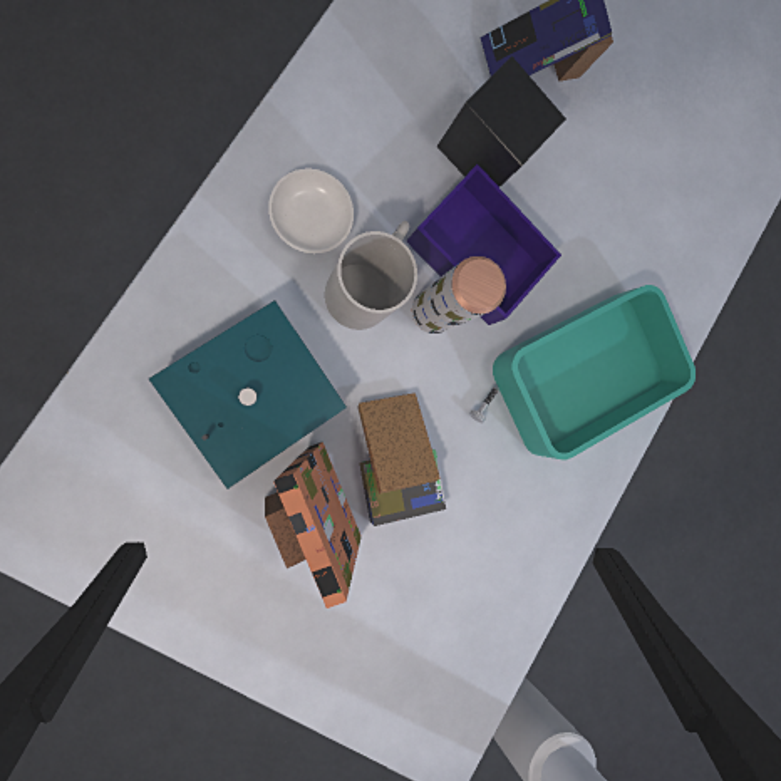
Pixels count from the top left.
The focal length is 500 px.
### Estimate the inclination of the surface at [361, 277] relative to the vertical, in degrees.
90

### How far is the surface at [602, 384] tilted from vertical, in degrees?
90

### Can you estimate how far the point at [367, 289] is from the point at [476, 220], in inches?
6

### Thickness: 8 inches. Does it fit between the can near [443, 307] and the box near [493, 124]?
No.

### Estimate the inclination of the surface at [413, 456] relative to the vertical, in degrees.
70

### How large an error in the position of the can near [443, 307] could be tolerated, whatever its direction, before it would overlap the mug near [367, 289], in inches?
1

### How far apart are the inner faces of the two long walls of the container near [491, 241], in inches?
4

